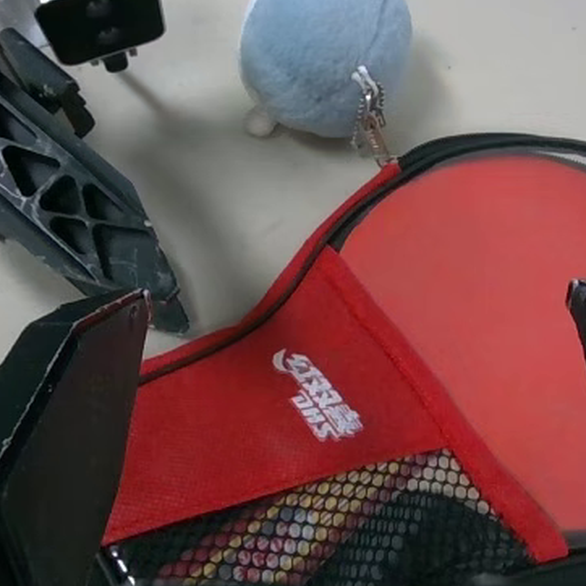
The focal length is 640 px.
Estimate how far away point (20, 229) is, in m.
0.152
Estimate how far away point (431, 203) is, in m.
0.263
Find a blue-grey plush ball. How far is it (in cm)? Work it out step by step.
Location: (322, 34)
Edge pixels: (242, 19), (410, 45)
Size in pixels = √((410 - 242)² + (45 - 19)²) = 170 px
Physical size ≈ 6.9 cm
Depth = focal length × physical size / size in pixels = 640 × 6.9 / 170 = 26.0 cm
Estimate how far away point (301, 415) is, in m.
0.206
